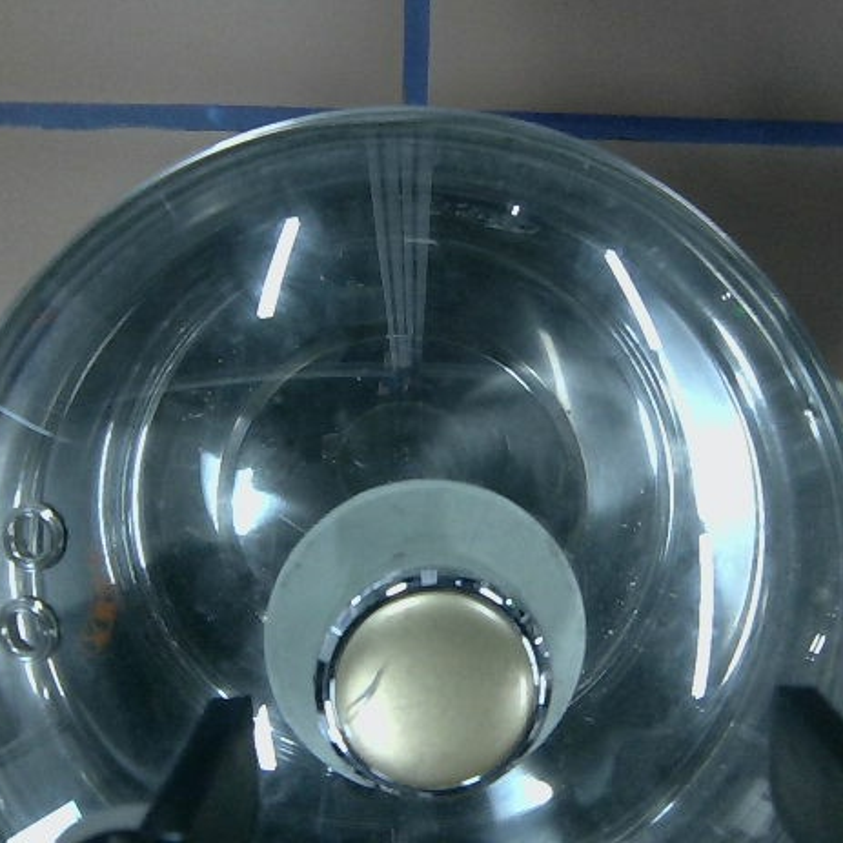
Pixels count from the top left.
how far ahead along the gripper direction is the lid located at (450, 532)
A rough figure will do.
2 cm.

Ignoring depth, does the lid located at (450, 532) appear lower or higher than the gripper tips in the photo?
Higher.

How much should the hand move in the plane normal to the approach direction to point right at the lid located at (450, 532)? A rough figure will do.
1 cm to the left, 3 cm up.

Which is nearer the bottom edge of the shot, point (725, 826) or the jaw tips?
Point (725, 826).

